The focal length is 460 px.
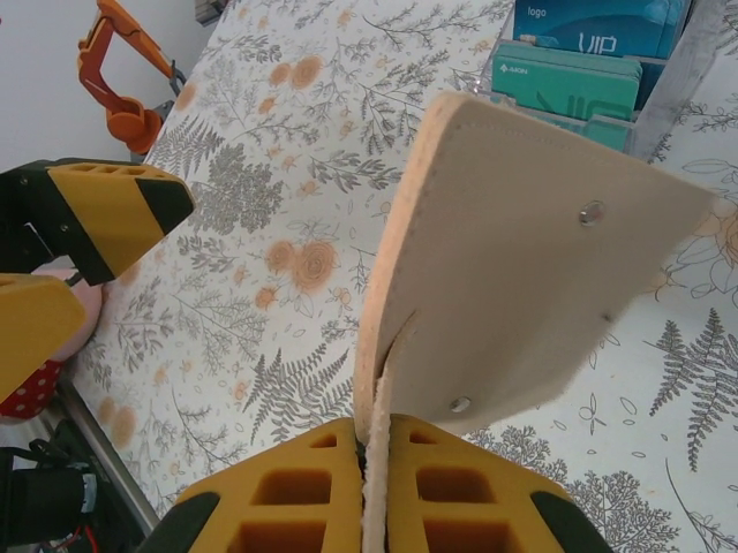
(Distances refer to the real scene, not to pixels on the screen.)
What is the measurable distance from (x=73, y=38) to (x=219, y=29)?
0.180 metres

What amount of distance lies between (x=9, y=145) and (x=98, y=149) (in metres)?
0.100

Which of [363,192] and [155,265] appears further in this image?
[155,265]

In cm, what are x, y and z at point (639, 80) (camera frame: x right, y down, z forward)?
(13.7, -9.9, 22.9)

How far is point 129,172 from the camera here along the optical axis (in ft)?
0.705

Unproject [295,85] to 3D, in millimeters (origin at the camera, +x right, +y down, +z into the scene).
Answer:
(-77, -198, 471)

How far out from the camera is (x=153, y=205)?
0.212 meters

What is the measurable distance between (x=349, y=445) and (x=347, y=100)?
0.392m

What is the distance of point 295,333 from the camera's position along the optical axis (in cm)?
36.8

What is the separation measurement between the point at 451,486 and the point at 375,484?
0.052 feet

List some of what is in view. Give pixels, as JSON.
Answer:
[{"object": "card holder", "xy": [519, 277]}]

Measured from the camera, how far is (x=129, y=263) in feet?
0.741

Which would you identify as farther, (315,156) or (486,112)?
(315,156)

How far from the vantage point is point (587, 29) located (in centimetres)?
25.0

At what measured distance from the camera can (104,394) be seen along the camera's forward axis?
0.487 metres

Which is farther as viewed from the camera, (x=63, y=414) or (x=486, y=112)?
(x=63, y=414)

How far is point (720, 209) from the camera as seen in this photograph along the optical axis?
0.777 ft

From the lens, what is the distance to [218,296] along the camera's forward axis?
1.425ft
